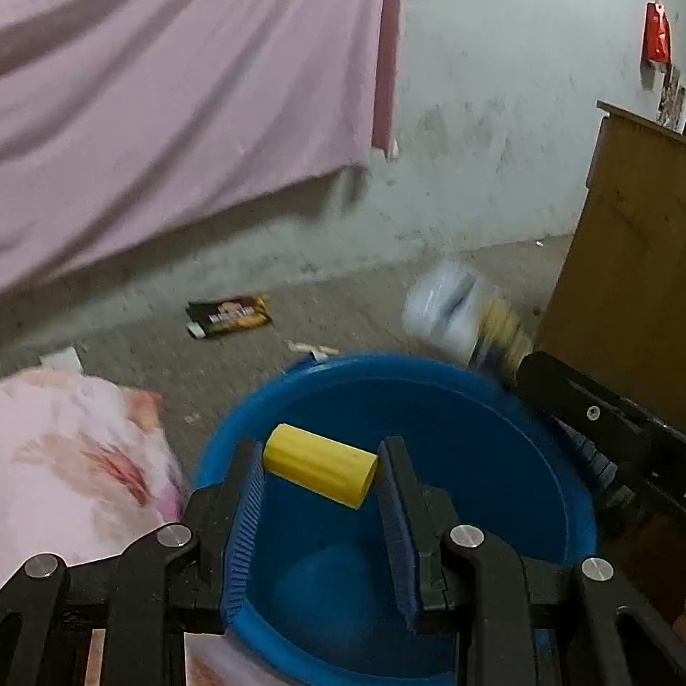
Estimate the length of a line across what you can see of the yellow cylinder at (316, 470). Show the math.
Real span ≈ 1.5 cm
Opposite edges: (310, 490), (327, 438)
Apparent span = √((327 − 310)² + (490 − 438)²) = 55 px
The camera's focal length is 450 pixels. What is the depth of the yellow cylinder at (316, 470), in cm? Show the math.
Distance from the camera = focal length × real span / apparent span = 450 × 1.5 / 55 = 12.3 cm
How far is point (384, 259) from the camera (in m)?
1.485
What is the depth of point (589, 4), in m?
1.234
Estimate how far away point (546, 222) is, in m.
1.882
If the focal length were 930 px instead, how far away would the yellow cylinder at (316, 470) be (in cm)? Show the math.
Distance from the camera = focal length × real span / apparent span = 930 × 1.5 / 55 = 25.4 cm
